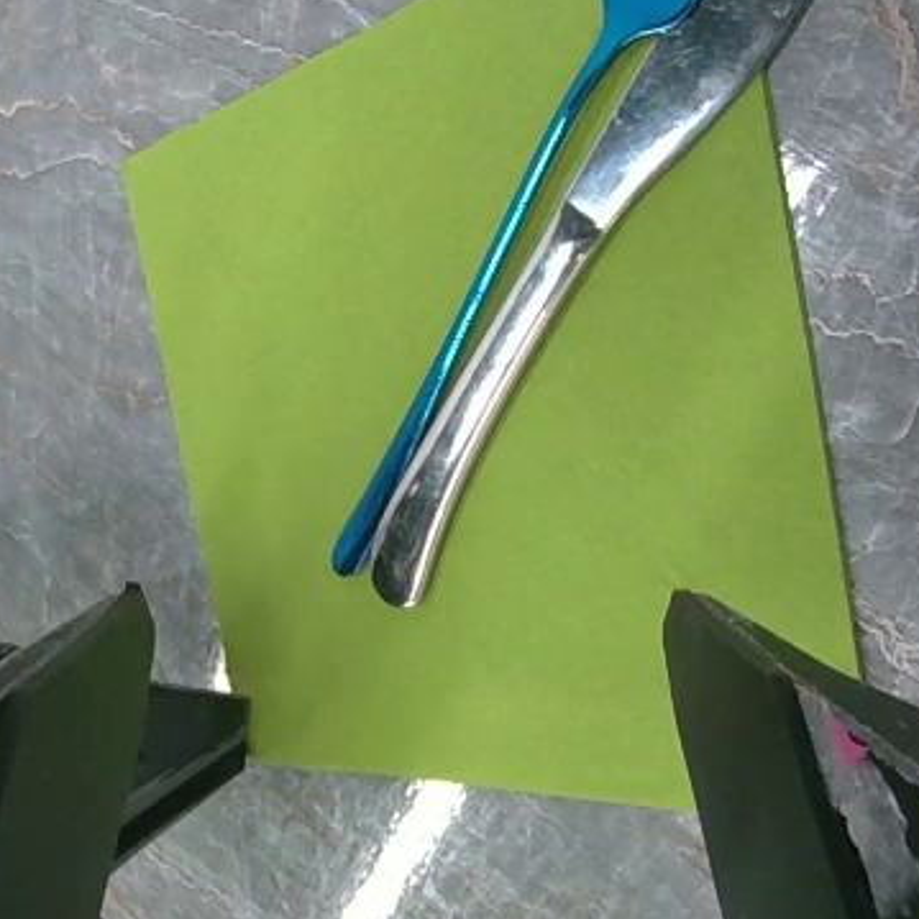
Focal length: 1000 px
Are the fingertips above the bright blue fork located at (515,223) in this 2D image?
No.

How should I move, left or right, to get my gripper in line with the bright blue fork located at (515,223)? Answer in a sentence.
From the hand's current position, the bright blue fork located at (515,223) is to the right.

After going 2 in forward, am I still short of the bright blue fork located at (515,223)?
yes

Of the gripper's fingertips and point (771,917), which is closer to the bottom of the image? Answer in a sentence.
Point (771,917) is nearer the bottom of the image than the gripper's fingertips.

